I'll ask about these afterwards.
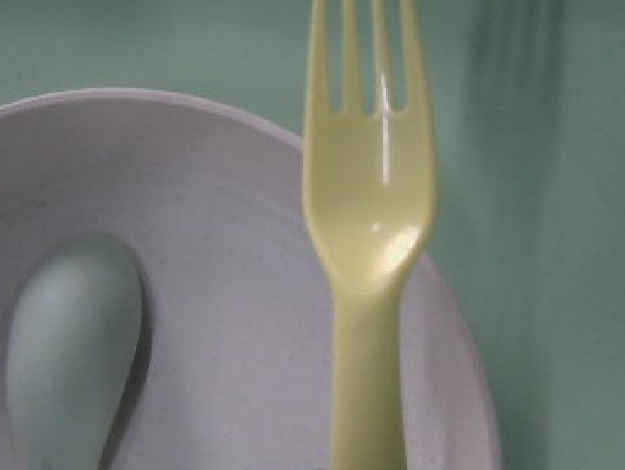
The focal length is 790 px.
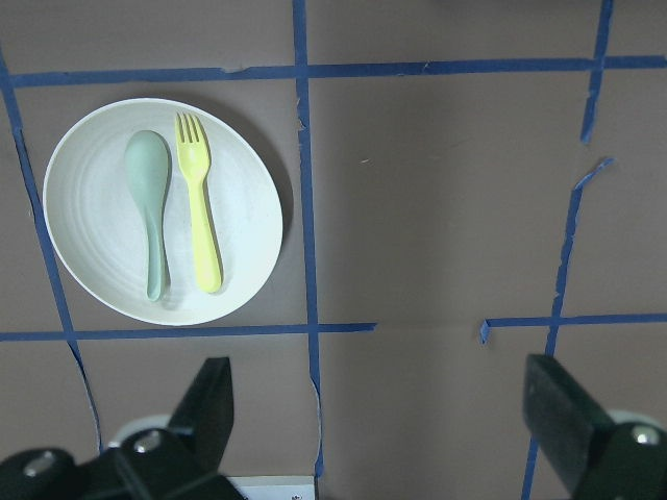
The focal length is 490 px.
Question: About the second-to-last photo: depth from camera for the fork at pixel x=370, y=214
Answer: About 16.2 cm

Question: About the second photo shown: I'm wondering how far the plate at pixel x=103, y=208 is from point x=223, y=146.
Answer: About 12.3 cm

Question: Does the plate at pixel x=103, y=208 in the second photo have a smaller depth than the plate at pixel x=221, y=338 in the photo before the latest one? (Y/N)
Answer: N

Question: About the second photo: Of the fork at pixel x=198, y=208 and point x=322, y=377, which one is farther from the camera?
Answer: Point x=322, y=377

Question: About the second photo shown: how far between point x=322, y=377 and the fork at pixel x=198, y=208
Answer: About 21.1 cm

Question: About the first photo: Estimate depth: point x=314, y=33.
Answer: About 19.2 cm

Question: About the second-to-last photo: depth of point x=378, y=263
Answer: About 15.8 cm

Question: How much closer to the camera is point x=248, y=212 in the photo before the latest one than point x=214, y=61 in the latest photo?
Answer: 17.1 cm

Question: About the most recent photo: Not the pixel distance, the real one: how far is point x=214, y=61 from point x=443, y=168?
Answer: About 20.8 cm

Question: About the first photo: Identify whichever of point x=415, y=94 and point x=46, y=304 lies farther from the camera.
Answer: Point x=46, y=304

